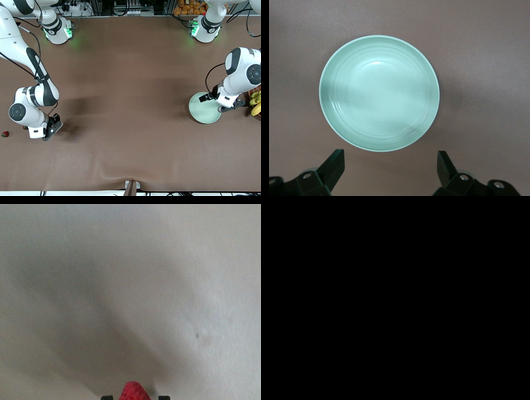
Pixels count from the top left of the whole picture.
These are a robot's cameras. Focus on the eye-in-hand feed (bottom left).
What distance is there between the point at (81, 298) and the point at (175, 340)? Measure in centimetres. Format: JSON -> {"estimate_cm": 7.1}
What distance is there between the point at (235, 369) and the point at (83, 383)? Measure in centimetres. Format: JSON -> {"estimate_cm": 10.9}
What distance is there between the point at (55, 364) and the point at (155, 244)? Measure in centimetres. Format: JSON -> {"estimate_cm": 10.9}
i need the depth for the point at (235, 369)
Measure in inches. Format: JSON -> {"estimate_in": 6.5}
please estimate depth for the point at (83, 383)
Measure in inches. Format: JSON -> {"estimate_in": 7.0}
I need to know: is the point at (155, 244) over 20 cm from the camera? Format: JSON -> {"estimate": false}
